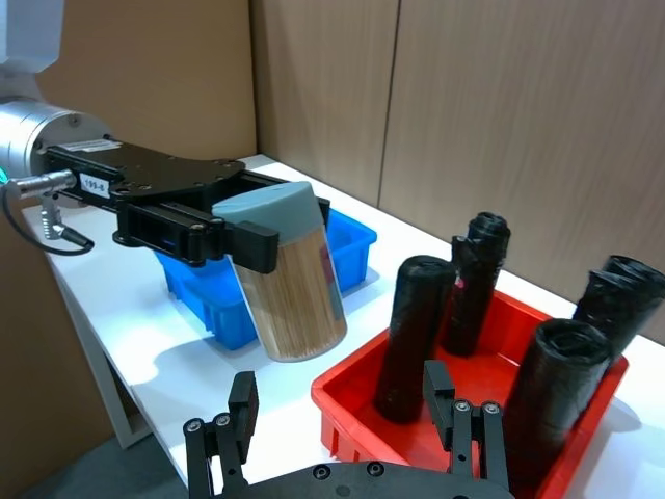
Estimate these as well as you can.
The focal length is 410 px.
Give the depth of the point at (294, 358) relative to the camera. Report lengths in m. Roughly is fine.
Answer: 0.20
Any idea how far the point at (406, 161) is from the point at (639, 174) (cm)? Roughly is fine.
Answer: 32
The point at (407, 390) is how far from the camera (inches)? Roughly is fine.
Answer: 14
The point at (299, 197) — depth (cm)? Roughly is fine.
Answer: 18
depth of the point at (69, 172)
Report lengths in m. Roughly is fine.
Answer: 0.21
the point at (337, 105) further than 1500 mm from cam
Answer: nope
